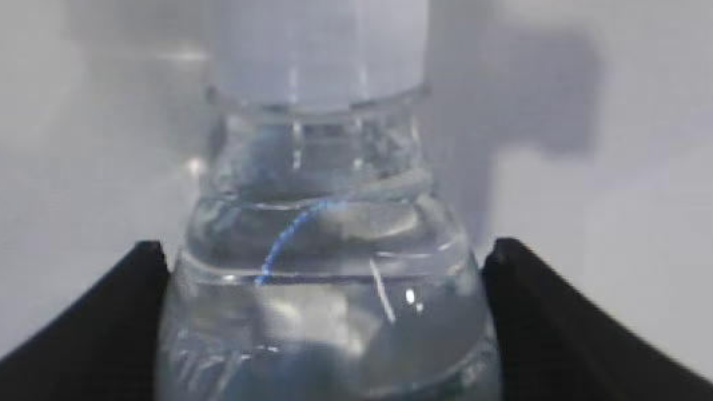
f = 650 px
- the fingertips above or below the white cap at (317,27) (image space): Below.
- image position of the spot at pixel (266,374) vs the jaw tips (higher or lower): Lower.
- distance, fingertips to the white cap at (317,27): 0.042 m.
